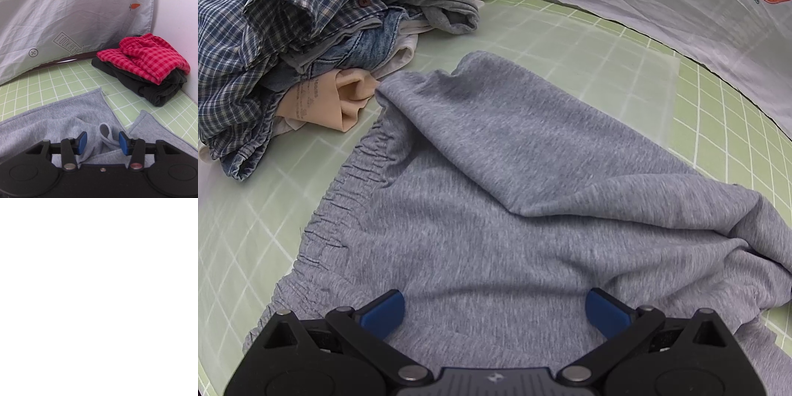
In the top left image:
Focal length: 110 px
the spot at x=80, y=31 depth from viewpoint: 33 cm
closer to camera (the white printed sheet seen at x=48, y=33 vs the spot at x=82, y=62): the white printed sheet seen at x=48, y=33
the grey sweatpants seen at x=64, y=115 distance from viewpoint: 22 cm
